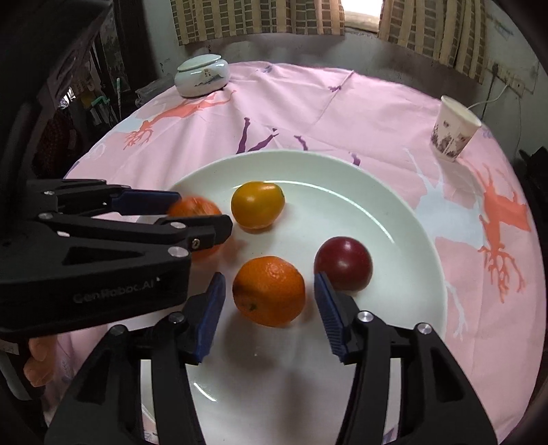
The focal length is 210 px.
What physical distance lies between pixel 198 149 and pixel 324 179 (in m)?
0.178

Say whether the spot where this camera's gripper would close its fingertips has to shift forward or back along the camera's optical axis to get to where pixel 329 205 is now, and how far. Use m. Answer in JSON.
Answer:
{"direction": "forward", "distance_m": 0.052}

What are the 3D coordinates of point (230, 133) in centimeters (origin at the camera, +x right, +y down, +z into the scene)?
(-5.8, -13.0, 28.0)

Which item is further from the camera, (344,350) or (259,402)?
(259,402)

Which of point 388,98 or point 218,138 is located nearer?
point 218,138

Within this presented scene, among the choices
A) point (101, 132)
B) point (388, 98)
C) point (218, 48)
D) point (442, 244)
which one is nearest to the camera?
point (442, 244)

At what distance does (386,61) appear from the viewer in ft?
2.003

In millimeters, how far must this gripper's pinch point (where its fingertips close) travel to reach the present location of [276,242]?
48

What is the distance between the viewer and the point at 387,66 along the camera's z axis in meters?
0.627

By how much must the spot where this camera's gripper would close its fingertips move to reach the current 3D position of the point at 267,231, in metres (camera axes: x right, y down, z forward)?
(-0.004, -0.030, 0.049)

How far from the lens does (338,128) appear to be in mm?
272

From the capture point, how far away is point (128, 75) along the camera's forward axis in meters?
0.962

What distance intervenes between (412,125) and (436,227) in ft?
0.715

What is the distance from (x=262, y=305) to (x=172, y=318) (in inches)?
2.01

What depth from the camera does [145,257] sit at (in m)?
0.056

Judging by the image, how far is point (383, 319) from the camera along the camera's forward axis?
0.126m

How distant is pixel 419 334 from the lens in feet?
0.187

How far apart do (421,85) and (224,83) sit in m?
0.853

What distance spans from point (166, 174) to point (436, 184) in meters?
0.340

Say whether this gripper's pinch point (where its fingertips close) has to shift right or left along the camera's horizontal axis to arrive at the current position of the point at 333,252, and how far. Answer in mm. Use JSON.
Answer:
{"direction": "right", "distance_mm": 38}

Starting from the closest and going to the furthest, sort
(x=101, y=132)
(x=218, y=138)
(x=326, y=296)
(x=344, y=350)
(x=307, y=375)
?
(x=344, y=350) → (x=326, y=296) → (x=307, y=375) → (x=218, y=138) → (x=101, y=132)

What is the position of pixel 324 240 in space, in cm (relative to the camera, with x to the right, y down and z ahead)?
(4.3, 1.4, 16.9)

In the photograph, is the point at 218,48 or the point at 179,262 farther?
the point at 218,48

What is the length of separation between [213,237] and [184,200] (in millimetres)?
56

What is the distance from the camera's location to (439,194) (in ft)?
0.613

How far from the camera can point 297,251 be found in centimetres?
16.6

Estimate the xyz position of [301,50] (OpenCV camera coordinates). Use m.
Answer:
(0.147, -0.832, 0.748)
